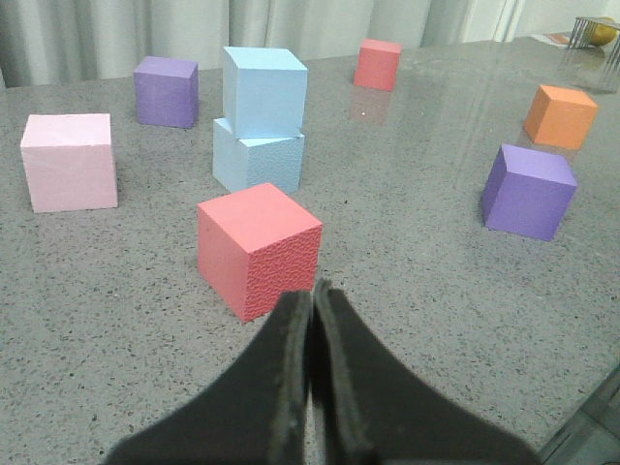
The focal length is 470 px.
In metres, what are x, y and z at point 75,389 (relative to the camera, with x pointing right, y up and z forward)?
(-0.129, -0.098, 0.262)

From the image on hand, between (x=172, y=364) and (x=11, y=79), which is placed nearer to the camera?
(x=172, y=364)

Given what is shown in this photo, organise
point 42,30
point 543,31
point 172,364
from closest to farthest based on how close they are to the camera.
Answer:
point 172,364 < point 42,30 < point 543,31

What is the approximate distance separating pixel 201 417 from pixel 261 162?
35.7cm

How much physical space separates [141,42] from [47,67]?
134 mm

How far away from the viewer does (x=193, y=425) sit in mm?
63

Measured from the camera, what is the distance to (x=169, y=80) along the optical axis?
518 mm

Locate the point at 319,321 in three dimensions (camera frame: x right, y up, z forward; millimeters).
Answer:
(2, -24, 105)

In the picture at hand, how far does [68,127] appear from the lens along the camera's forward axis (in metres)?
0.387

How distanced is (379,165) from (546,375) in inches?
11.12

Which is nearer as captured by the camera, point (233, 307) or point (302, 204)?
point (233, 307)

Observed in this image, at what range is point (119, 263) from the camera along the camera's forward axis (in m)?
0.348

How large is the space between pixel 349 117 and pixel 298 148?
225 mm

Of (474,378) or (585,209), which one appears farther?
(585,209)

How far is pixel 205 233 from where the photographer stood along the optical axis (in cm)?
31.9

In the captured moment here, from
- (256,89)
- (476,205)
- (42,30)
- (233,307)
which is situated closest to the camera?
(233,307)

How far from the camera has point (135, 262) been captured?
351 mm

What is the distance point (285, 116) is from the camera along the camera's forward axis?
41.0cm

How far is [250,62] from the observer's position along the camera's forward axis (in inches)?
15.28

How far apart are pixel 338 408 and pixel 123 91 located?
625 mm

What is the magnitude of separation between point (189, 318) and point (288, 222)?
9.0 centimetres

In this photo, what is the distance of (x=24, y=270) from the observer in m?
0.332

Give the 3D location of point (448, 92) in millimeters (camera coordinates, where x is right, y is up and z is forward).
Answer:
(224, 193, 779)
